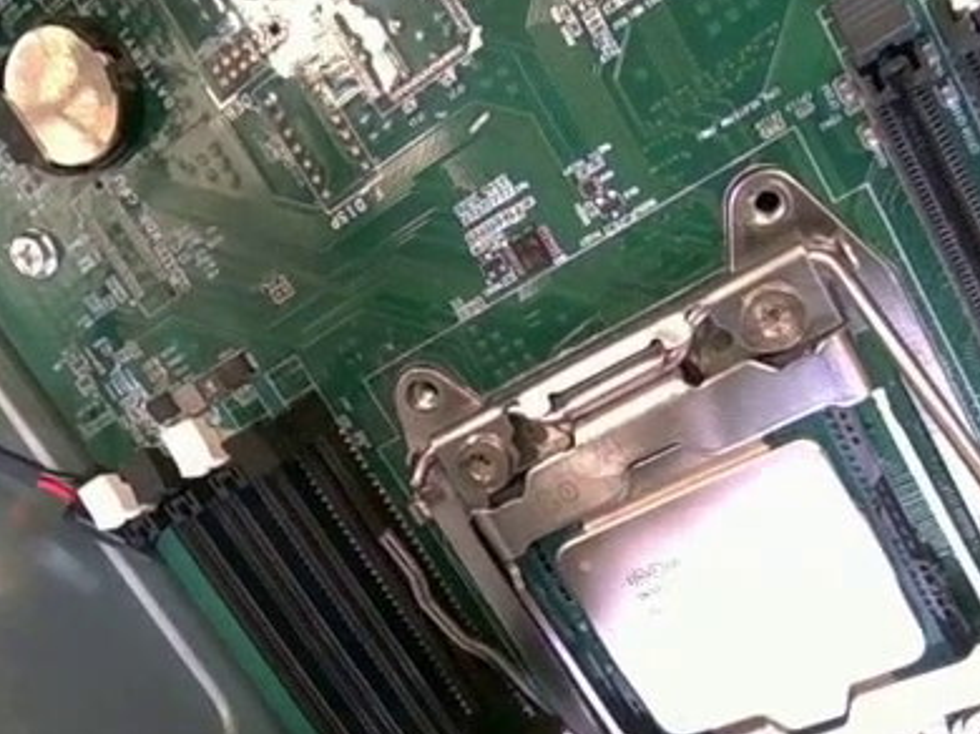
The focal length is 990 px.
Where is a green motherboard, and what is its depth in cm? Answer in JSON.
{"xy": [390, 242], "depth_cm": 14.7}
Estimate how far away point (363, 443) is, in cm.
16.2
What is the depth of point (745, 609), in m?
0.145
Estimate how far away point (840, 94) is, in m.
0.121
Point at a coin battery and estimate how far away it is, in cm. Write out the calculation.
Location: (71, 94)
Edges: (27, 34), (105, 154)
Size in pixels = √((105 − 27)² + (154 − 34)²) = 143 px
Real size ≈ 2.0 cm
Depth = focal length × real size ÷ size in pixels = 990 × 2.0 ÷ 143 = 13.8 cm
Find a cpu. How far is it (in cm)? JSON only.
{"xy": [745, 581], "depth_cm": 14.3}
